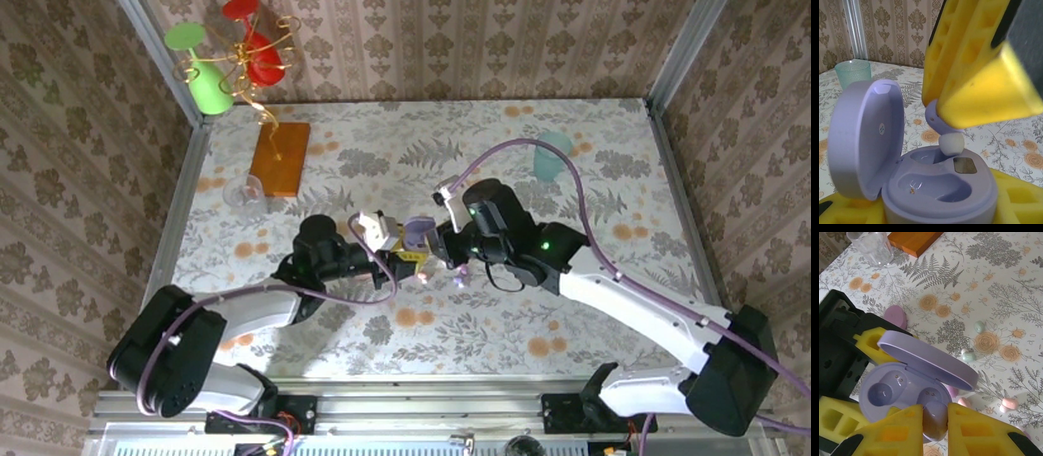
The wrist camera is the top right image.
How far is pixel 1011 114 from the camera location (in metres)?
0.068

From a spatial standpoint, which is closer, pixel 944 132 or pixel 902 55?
pixel 944 132

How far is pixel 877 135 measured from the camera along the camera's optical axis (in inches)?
3.08

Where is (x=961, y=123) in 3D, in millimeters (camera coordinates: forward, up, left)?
(75, -5, -12)

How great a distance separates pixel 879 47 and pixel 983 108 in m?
0.786

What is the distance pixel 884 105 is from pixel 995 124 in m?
0.375

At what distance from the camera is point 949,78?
0.073 meters

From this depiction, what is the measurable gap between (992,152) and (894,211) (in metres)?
0.325

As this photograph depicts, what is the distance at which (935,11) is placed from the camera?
626mm

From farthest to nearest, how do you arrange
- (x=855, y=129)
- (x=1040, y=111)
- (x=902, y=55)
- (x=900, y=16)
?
1. (x=902, y=55)
2. (x=900, y=16)
3. (x=1040, y=111)
4. (x=855, y=129)

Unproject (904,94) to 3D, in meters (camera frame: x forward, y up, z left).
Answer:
(0.522, 0.049, 0.073)

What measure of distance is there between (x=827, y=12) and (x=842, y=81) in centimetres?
37.1

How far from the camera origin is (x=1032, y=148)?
0.355 meters

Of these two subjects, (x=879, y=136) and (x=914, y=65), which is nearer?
(x=879, y=136)

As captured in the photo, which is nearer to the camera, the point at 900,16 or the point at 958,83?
the point at 958,83

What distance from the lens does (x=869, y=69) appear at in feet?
1.427

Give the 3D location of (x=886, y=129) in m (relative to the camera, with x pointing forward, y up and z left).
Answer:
(0.089, -0.008, 0.021)

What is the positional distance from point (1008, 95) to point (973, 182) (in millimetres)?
32

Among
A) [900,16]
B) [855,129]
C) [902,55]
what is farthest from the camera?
[902,55]

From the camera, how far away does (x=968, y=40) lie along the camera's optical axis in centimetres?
6.7

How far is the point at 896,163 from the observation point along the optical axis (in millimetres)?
79

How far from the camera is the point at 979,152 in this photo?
34.4 centimetres

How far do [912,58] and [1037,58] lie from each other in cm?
72.6
